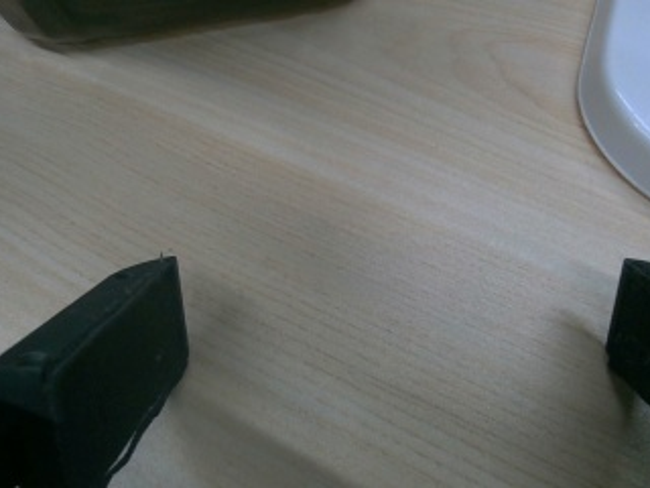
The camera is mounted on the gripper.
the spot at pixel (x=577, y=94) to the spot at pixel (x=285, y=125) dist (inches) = 3.5
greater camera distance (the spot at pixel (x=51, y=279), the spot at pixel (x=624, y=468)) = spot at pixel (x=51, y=279)
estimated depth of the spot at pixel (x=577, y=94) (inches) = 5.0
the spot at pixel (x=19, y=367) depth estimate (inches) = 2.0
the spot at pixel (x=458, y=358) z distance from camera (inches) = 3.7
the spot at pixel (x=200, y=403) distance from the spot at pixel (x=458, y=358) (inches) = 2.2
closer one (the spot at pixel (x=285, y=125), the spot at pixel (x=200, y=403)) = spot at pixel (x=200, y=403)
